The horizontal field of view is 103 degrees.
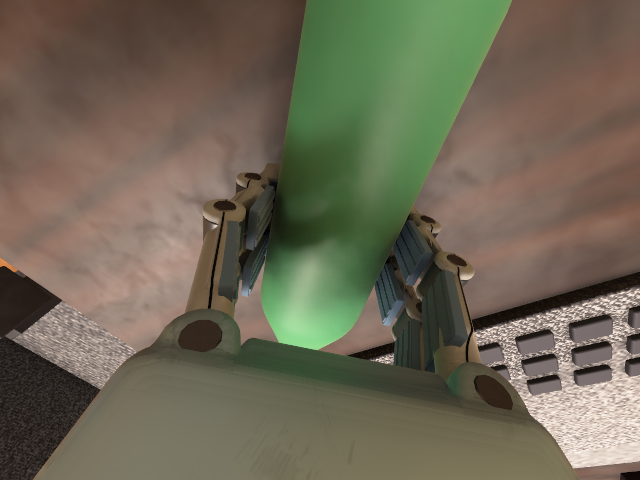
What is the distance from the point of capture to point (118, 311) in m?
0.24

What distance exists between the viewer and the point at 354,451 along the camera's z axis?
38 mm

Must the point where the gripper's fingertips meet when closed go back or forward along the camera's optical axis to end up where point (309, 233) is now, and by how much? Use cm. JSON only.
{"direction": "back", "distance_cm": 4.2}

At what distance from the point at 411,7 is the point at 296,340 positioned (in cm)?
14.5

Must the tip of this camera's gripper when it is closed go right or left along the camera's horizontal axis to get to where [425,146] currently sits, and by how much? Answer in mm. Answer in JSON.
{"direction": "right", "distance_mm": 30}

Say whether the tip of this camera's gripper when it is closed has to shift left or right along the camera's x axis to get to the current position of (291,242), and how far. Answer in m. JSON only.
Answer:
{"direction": "left", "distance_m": 0.019}

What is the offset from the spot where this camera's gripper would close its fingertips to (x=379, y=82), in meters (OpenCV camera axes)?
(0.011, -0.039, -0.074)

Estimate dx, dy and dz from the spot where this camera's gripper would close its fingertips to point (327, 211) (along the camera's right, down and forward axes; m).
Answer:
(-0.003, -0.004, -0.050)

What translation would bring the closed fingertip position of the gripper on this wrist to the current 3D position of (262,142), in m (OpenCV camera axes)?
(-0.040, -0.050, 0.001)

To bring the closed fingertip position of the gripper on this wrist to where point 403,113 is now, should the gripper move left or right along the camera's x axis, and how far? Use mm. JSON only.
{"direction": "right", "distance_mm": 20}

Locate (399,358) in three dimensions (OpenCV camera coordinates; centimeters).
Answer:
(3.2, 4.8, 10.3)

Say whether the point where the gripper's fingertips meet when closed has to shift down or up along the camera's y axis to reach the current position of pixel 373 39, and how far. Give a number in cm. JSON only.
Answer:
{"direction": "up", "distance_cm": 4.9}

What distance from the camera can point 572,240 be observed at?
173 mm

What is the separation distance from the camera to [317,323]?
5.21 inches

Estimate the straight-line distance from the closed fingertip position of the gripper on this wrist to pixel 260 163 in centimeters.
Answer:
5.9

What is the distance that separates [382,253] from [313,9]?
0.09 metres

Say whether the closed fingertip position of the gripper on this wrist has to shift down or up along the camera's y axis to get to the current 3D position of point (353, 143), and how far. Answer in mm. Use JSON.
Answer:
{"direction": "up", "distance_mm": 25}

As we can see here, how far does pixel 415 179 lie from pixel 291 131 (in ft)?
0.17

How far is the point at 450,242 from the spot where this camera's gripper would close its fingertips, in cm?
9.1

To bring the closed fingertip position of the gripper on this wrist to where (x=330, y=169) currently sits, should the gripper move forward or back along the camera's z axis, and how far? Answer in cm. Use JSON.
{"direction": "back", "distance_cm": 5.8}
